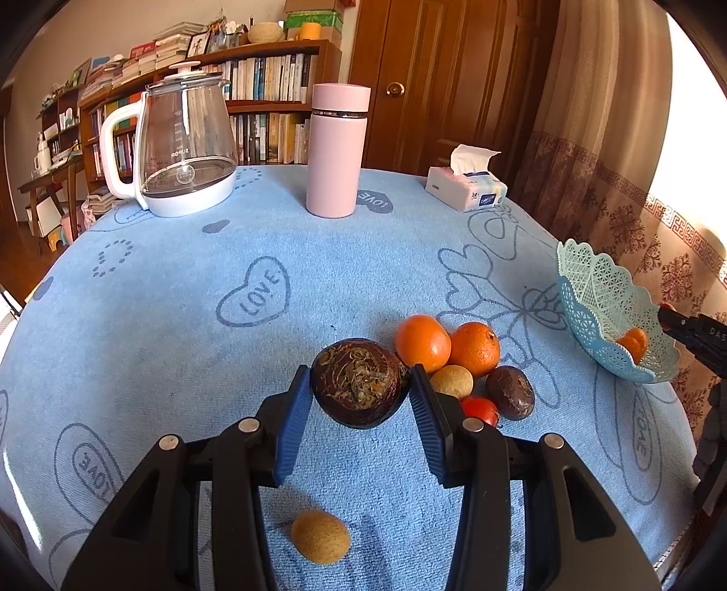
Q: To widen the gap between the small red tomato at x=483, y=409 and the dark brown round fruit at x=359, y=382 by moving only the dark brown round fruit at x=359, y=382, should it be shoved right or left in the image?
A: left
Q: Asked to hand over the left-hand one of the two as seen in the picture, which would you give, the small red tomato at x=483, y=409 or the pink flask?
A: the pink flask
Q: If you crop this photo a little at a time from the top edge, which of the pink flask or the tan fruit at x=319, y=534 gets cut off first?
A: the pink flask
